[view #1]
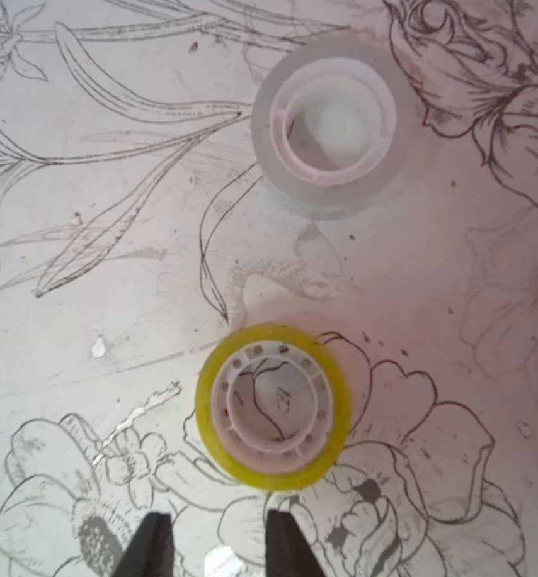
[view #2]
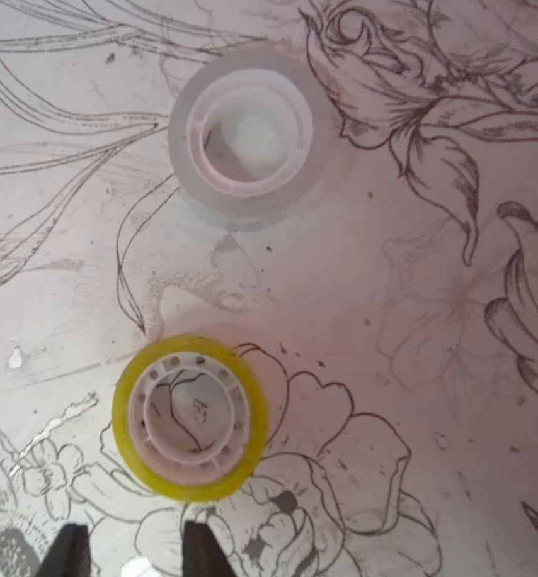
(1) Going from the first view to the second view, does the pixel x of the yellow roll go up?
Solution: no
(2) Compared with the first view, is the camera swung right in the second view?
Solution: yes
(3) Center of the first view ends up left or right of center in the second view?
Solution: left
